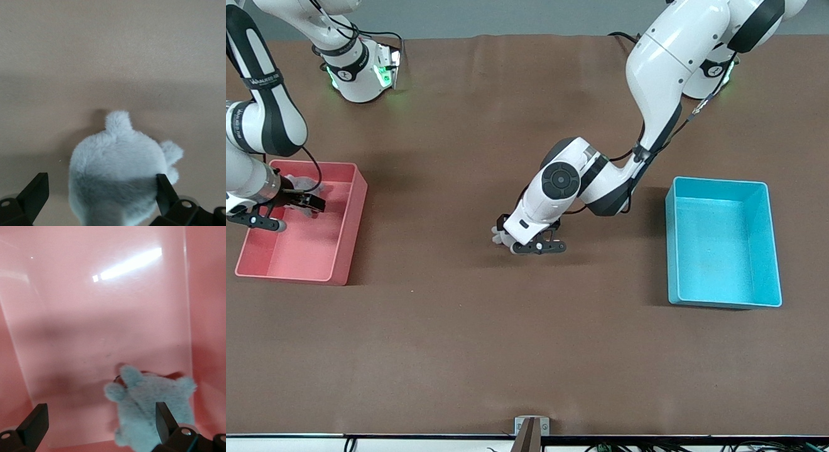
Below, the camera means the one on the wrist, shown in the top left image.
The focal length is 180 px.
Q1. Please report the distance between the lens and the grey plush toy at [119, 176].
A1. 14.1 centimeters

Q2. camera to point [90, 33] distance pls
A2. 16.0 centimeters

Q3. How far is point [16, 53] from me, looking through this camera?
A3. 15.2 centimeters

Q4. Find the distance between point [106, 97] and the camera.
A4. 17.5 centimeters

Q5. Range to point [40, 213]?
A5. 18.8 centimeters

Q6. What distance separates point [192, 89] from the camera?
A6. 19.2 centimeters

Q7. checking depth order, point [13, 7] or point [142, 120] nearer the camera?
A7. point [13, 7]

